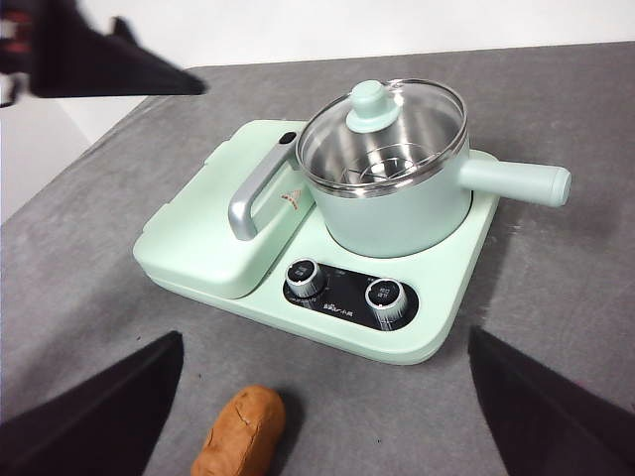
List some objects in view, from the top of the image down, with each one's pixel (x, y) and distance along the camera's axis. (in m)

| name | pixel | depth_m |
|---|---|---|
| glass pot lid | [376, 139] | 0.399 |
| mint green pot | [390, 171] | 0.403 |
| mint green electric cooker | [360, 227] | 0.401 |
| brown plush sausage | [243, 438] | 0.353 |

